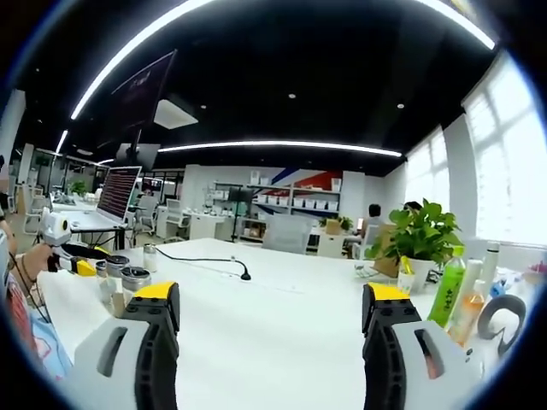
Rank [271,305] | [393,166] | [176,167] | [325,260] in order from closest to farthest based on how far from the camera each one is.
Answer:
[271,305]
[325,260]
[393,166]
[176,167]

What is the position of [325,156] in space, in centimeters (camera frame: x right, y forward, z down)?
(151.0, 482.8, -134.9)

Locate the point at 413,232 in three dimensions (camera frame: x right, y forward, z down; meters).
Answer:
(0.527, 0.515, 0.106)

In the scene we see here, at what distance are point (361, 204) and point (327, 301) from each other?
4893mm

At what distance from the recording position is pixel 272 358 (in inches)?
8.62

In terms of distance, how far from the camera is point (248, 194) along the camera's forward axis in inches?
159.31

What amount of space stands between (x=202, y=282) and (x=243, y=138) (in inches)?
155.44

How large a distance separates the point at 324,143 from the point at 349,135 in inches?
22.99

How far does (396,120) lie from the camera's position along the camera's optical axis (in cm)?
230.7

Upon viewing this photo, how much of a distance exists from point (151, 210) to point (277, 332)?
271.8 centimetres

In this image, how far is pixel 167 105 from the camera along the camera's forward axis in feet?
7.332

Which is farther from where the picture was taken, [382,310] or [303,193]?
[303,193]

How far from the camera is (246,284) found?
544 millimetres

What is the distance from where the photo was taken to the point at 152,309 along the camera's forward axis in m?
0.067

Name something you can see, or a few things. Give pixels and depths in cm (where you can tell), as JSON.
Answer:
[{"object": "black cable", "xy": [214, 259]}, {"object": "bottles", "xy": [134, 280], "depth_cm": 19.3}, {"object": "monitor", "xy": [119, 193], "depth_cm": 56.8}]

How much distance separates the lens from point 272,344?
0.259 meters

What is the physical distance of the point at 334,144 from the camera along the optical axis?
3.339 meters

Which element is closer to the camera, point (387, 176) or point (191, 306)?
point (191, 306)
